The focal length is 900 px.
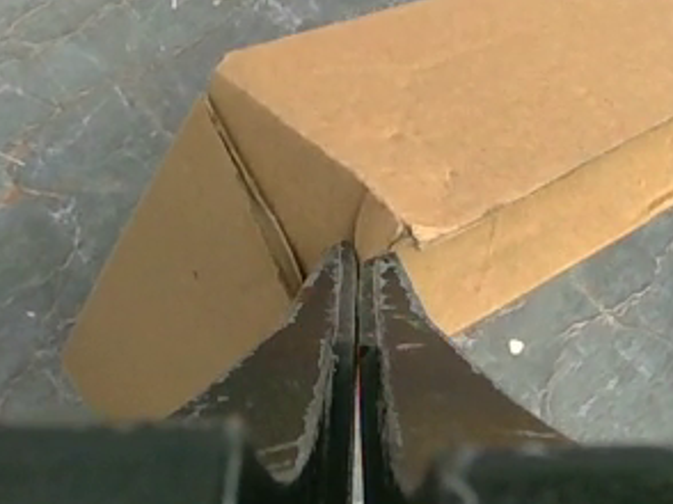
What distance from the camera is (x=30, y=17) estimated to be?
1.162 ft

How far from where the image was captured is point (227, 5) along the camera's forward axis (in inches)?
15.56

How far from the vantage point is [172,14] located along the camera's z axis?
15.01 inches

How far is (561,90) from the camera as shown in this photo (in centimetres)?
16.7

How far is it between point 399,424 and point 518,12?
0.421 feet

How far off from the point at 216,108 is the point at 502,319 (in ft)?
0.824

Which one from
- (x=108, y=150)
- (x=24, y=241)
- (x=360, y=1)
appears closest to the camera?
(x=24, y=241)

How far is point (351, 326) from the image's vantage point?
0.388 feet

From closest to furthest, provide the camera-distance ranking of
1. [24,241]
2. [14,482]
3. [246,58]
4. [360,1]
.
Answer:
[14,482], [246,58], [24,241], [360,1]

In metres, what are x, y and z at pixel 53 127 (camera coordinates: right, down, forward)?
(-0.108, -0.048, 0.343)

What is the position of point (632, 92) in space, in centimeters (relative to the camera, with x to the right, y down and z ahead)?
(5.8, -3.1, 17.0)

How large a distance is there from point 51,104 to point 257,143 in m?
0.211

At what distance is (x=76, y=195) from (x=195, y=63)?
0.264 feet

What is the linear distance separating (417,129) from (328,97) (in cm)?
1.7

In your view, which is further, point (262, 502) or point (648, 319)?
point (648, 319)

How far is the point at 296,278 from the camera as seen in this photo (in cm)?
16.9

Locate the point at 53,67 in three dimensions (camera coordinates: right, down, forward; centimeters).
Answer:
(-11.1, -7.3, 35.1)

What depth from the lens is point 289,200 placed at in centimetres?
16.0

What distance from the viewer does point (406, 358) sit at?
0.101 metres

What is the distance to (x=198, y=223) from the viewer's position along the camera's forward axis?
0.191m

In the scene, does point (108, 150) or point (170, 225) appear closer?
point (170, 225)

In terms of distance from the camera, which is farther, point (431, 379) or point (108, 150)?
point (108, 150)

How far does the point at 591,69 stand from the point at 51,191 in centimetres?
22.3
